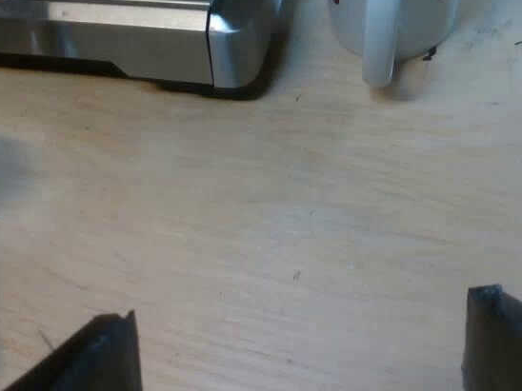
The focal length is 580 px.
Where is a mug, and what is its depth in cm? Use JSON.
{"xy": [389, 17], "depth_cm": 28.7}
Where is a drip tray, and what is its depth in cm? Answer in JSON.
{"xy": [169, 27], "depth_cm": 32.7}
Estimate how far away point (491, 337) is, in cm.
9.8
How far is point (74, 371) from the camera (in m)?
0.083
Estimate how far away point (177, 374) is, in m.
0.283
